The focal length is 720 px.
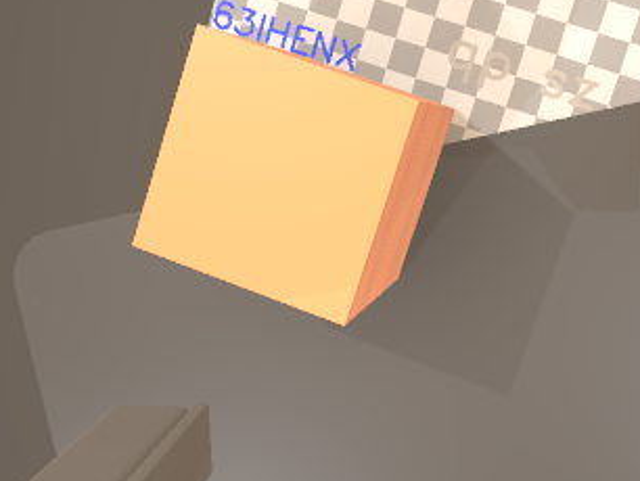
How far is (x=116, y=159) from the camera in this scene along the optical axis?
1054mm

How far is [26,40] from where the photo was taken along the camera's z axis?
3.516ft

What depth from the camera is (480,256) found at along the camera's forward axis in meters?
0.205

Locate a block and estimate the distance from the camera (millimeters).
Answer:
[289,176], 164 millimeters

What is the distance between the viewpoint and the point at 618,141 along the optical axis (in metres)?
0.187

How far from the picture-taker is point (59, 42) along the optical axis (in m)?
1.056
